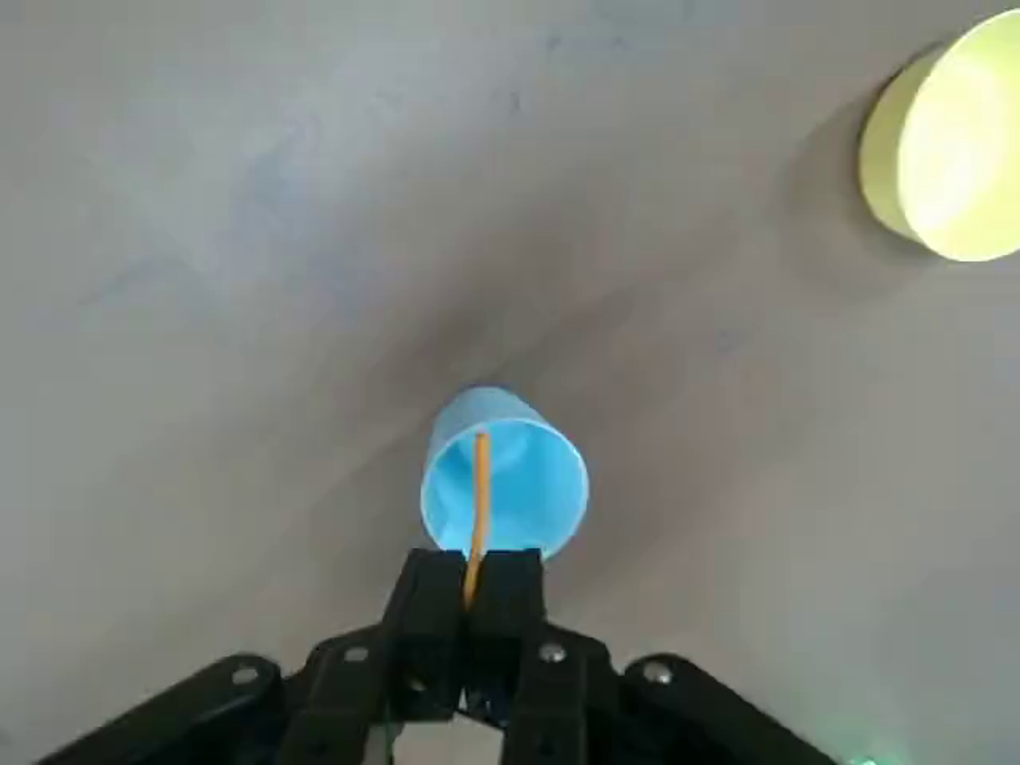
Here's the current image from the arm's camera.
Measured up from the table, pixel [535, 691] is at 25.6 cm.
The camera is 32.5 cm above the table.
